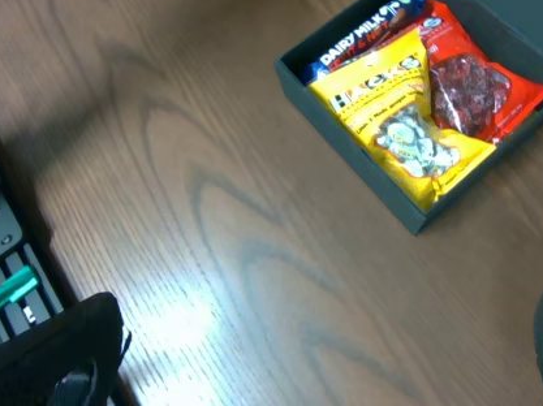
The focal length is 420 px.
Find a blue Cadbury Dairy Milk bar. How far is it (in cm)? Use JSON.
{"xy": [396, 14], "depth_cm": 40.8}
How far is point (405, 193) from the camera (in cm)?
34.2
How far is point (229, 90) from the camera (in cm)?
47.6
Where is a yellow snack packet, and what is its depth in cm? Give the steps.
Position in the image: (373, 93)
Edge pixels: (362, 56), (462, 176)
Size in pixels = √((462 − 362)² + (176 − 56)²) = 156 px
Physical size ≈ 14.1 cm
Depth = focal length × physical size ÷ size in pixels = 420 × 14.1 ÷ 156 = 38.0 cm
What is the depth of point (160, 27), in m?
0.513
